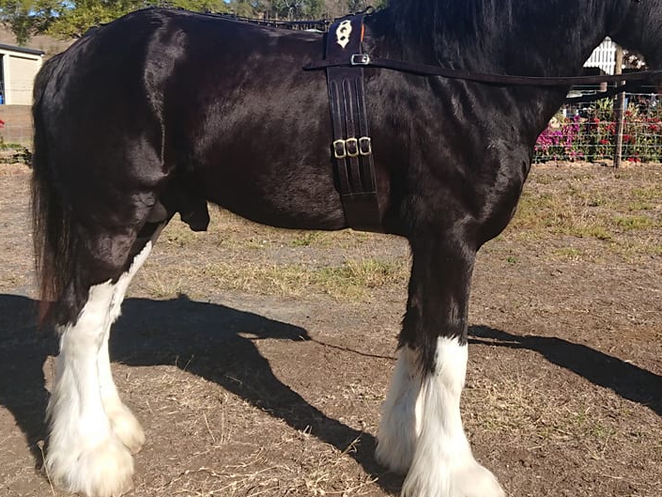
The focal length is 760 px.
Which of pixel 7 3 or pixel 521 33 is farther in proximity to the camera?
pixel 7 3

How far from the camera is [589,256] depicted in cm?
707

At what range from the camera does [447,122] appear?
2.81 metres

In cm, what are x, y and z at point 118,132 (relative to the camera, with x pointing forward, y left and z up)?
(321, 86, 48)

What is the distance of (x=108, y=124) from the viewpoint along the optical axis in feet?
10.6

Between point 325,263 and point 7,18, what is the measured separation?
1660 inches

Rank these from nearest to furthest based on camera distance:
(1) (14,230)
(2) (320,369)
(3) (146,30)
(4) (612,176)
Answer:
(3) (146,30) → (2) (320,369) → (1) (14,230) → (4) (612,176)

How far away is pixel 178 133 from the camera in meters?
3.14

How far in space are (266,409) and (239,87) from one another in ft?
5.75

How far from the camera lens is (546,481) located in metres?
3.15

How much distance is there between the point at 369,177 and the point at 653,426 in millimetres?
1945

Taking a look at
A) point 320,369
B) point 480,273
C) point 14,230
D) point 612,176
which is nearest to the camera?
point 320,369

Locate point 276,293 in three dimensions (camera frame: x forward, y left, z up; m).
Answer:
(6.07, 0.41, -0.35)

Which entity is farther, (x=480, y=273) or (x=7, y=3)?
(x=7, y=3)

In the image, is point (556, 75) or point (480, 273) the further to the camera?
point (480, 273)

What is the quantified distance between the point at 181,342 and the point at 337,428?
1634 mm

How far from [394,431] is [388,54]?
5.20 ft

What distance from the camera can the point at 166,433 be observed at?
379cm

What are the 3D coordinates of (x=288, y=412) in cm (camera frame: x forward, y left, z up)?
(395, 20, -83)

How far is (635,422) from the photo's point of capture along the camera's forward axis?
11.9 feet

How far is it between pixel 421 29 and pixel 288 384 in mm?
2198

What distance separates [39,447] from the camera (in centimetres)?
363

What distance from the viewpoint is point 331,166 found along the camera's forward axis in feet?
9.62
